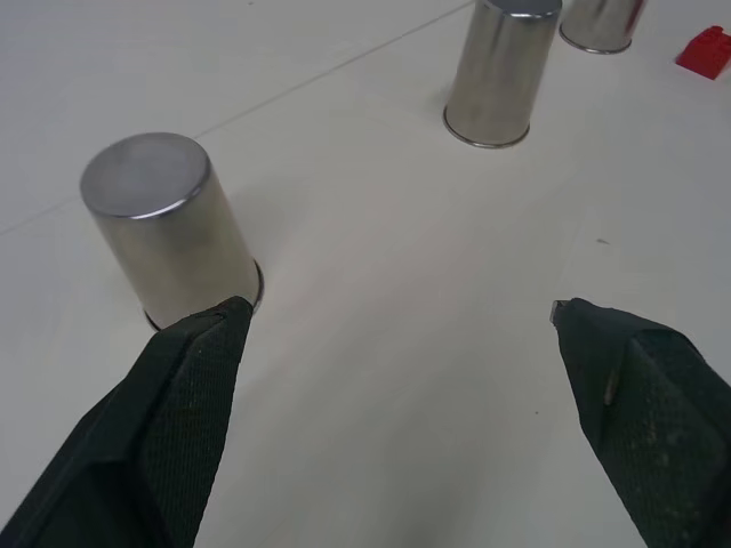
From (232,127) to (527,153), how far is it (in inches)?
7.55

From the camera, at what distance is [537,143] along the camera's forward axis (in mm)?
295

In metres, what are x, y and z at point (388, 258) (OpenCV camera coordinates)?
(0.013, -0.009, 0.238)

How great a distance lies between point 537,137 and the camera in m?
0.298

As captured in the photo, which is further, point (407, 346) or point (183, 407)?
point (407, 346)

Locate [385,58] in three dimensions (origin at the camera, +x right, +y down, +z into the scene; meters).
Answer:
(0.016, -0.167, 0.345)

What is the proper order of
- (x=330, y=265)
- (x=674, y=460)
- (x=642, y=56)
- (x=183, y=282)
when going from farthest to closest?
1. (x=642, y=56)
2. (x=330, y=265)
3. (x=183, y=282)
4. (x=674, y=460)

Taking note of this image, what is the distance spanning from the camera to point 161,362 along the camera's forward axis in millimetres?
69

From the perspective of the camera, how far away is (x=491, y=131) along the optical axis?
0.286 m

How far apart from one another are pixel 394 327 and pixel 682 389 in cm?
15.5

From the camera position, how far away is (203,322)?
3.29 inches

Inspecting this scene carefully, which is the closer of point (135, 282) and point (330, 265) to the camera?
point (135, 282)

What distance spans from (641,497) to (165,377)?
75mm

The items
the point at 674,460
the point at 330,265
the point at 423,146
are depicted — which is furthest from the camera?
the point at 423,146

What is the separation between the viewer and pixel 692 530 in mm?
60

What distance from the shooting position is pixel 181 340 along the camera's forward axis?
2.90 inches

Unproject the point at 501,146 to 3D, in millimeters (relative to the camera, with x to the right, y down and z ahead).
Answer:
(89, -84, 293)

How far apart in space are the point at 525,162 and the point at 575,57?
13.9cm

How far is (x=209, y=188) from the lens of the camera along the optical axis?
0.166 m

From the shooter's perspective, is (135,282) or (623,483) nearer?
(623,483)

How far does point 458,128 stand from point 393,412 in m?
0.195

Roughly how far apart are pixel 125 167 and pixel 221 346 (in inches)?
4.45

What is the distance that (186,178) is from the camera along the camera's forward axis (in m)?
0.162
